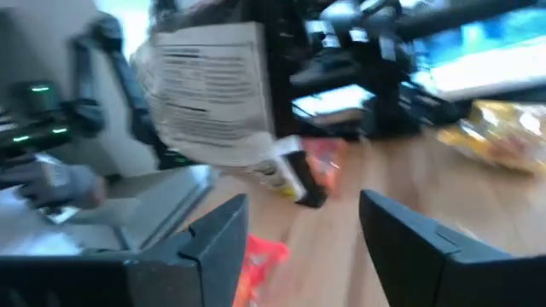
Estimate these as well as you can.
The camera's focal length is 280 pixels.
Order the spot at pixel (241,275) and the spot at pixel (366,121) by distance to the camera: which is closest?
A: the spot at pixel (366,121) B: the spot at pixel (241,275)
B

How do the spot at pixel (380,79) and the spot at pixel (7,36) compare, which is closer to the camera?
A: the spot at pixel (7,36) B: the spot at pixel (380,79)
B

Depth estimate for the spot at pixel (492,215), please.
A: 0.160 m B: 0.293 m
B

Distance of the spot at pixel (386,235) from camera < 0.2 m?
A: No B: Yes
B

